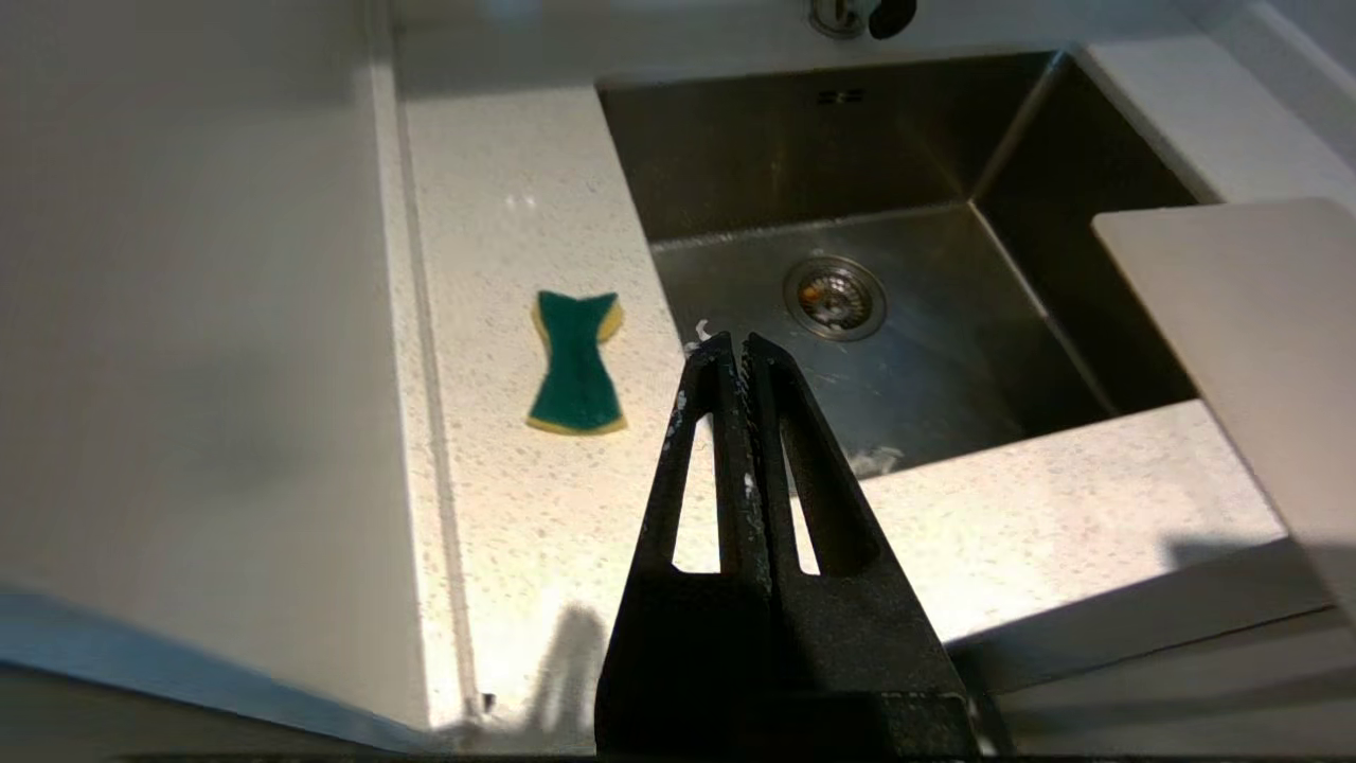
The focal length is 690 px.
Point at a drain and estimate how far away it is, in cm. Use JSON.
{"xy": [831, 289], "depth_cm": 76.0}
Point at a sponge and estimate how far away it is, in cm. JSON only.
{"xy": [576, 409], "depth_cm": 39.5}
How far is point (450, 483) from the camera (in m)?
0.369
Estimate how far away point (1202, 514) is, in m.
0.421
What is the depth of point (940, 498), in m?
0.402
